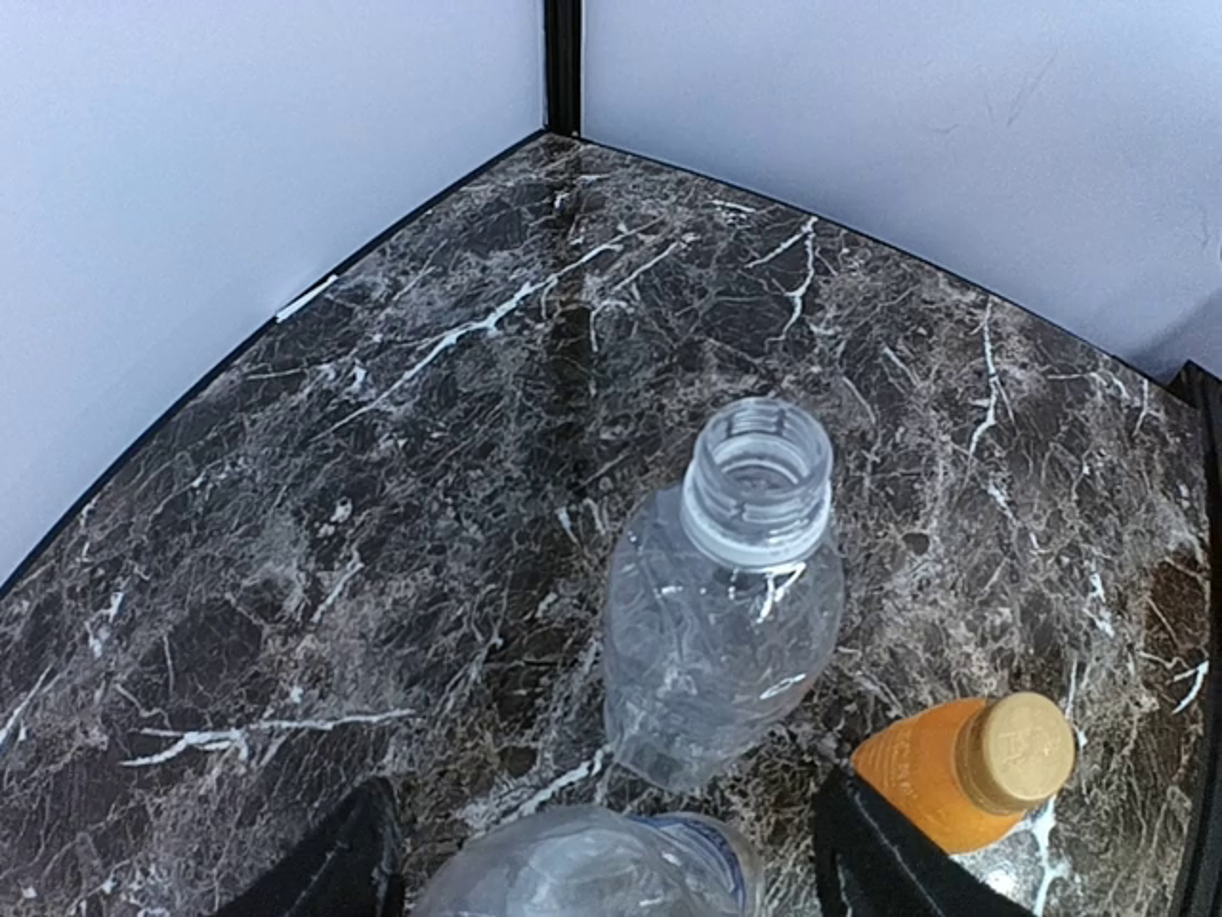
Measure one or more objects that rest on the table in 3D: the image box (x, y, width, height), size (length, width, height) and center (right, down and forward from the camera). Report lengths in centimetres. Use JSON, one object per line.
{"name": "clear plastic bottle", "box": [603, 397, 241, 394], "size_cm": [5.9, 4.4, 20.6], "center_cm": [2.5, 7.0, 20.0]}

